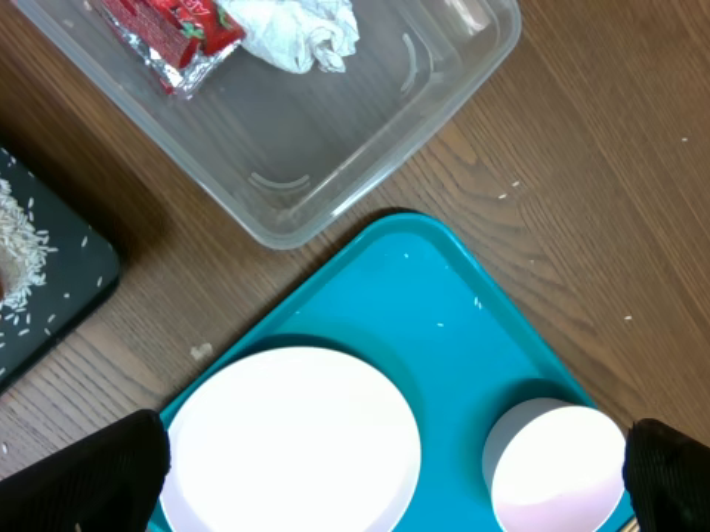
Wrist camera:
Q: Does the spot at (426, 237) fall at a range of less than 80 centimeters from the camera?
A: yes
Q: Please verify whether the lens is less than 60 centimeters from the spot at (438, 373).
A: yes
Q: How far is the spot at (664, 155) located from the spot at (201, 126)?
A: 36.7 centimeters
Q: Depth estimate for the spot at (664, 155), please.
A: Roughly 38.3 centimeters from the viewpoint.
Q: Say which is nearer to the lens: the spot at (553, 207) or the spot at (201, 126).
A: The closer one is the spot at (201, 126).
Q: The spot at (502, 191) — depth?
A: Approximately 36.6 centimeters.
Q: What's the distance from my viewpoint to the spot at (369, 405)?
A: The depth is 36.3 centimeters.
